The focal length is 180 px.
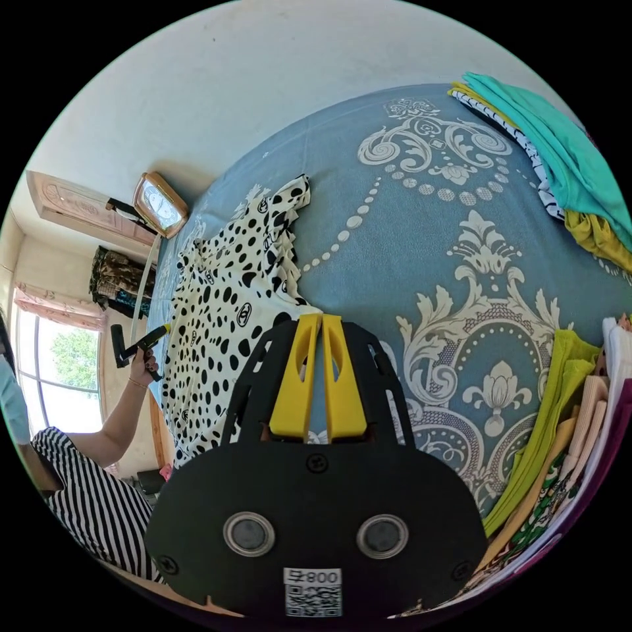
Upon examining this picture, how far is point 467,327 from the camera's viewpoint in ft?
0.405

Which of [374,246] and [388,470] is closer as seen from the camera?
[388,470]

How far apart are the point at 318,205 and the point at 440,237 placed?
180 mm

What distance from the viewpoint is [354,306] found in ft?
0.614

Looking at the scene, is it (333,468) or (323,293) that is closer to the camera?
(333,468)

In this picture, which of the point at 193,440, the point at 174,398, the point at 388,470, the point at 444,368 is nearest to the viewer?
the point at 388,470

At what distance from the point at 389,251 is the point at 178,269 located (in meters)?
0.780

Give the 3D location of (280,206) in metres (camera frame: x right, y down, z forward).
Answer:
(-0.057, -0.190, 0.267)

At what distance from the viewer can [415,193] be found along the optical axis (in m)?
0.166

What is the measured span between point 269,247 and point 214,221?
0.379m

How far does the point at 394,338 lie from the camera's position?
0.521 ft

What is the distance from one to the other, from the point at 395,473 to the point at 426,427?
0.402 ft

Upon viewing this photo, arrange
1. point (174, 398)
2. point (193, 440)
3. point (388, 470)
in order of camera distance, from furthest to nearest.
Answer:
point (174, 398)
point (193, 440)
point (388, 470)

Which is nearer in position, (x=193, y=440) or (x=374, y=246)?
(x=374, y=246)

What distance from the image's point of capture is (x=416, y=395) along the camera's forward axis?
13.9cm

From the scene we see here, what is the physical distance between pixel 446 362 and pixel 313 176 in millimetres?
339

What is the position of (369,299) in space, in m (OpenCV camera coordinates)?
(0.055, -0.022, 0.179)

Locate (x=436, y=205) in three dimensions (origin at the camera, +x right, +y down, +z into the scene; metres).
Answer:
(0.132, -0.126, 0.151)

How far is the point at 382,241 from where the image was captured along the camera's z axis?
181 mm

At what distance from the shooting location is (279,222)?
10.04 inches

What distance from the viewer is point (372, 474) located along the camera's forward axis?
0.041 m

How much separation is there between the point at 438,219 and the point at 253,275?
0.264m

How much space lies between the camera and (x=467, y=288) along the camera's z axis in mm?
127
